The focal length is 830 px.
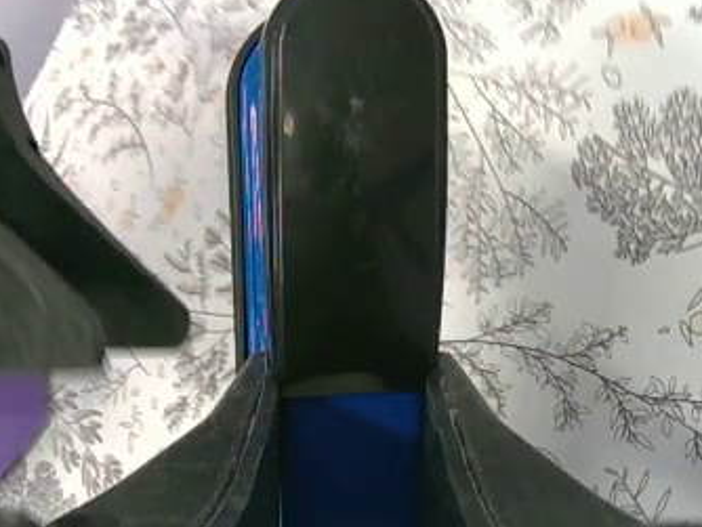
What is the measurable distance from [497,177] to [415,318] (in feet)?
0.538

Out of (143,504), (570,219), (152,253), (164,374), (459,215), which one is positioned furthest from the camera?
(152,253)

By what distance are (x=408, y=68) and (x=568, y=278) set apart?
147 mm

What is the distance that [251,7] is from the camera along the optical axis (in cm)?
41.2

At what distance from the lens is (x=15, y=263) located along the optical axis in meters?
0.176

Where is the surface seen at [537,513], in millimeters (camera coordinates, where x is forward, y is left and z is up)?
(77, -18, -24)

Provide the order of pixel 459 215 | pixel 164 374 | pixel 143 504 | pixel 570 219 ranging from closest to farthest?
1. pixel 143 504
2. pixel 570 219
3. pixel 459 215
4. pixel 164 374

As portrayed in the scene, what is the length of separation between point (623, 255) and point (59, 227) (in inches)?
6.45

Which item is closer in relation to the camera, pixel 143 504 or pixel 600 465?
pixel 143 504

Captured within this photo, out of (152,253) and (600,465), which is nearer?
(600,465)

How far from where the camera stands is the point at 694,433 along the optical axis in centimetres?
21.3

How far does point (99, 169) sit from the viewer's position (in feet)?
1.563

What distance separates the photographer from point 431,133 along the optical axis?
121 mm

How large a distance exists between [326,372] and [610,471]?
0.132 m

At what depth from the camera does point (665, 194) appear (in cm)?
23.6

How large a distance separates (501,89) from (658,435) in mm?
131

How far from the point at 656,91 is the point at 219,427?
193mm

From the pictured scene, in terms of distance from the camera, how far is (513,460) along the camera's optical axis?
0.306ft

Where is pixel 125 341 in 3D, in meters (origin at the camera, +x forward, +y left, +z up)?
(0.237, 0.065, -0.022)

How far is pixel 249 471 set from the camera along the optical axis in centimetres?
9.1

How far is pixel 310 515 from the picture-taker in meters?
0.130

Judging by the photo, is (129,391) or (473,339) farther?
(129,391)

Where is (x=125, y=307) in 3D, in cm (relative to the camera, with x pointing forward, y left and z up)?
(23.7, 6.5, -1.3)
